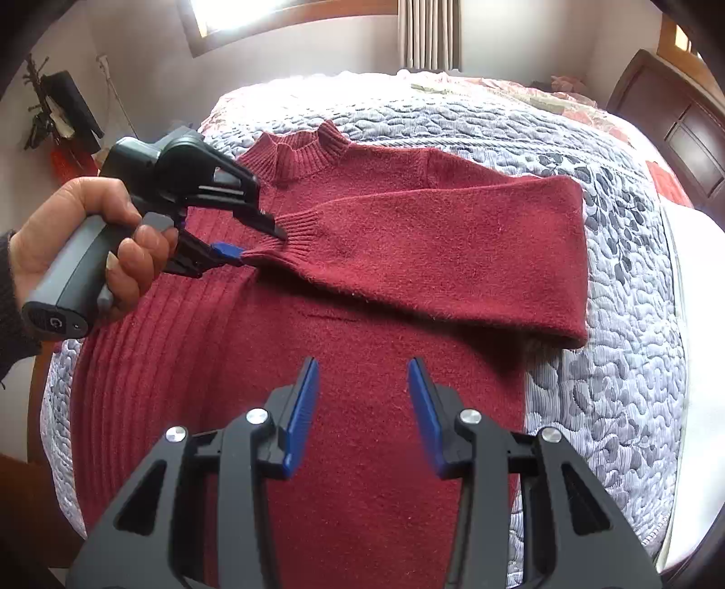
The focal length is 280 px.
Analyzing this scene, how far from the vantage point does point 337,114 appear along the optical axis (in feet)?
1.10

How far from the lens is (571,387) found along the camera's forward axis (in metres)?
0.17

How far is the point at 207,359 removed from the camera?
21.3 centimetres

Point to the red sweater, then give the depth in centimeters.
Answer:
[354,408], 18.3 centimeters

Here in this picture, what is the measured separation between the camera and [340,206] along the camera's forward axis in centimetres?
26.7

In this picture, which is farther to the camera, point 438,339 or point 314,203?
point 314,203

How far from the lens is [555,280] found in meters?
0.18

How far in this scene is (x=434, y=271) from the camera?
215 millimetres

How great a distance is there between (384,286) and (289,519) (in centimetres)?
19.4

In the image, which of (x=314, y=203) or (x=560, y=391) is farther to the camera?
(x=314, y=203)

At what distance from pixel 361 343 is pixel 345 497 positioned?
0.378 feet

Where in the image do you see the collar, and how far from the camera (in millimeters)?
(308, 150), 315 millimeters

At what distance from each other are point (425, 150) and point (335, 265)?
0.529 ft

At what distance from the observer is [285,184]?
30.5 cm

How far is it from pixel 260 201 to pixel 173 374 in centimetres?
21.5

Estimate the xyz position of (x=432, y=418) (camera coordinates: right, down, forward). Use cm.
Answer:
(2.1, 3.8, 7.9)

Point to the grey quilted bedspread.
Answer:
(625, 363)

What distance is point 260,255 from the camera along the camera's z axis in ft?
0.78

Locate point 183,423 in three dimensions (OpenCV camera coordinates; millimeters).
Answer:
(-155, 109, 183)

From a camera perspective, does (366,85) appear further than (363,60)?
No
